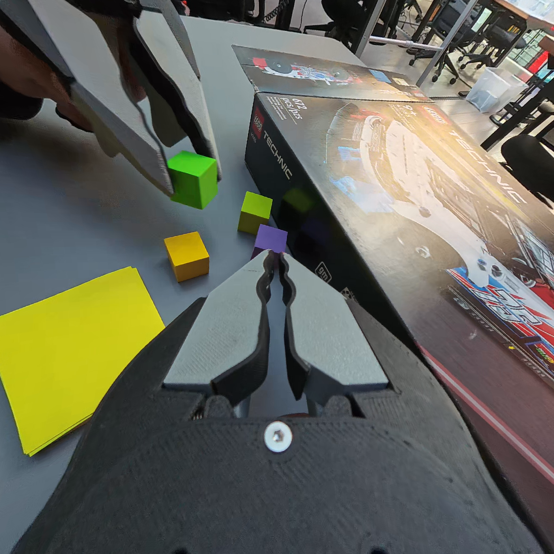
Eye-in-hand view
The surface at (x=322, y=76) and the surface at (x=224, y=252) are 23 cm apart.
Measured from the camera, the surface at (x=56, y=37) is 11 cm away.
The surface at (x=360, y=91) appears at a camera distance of 27 cm.
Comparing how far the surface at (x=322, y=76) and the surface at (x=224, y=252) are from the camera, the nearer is the surface at (x=224, y=252).
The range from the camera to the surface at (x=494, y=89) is 280 cm.
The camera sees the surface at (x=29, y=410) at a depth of 12 cm.
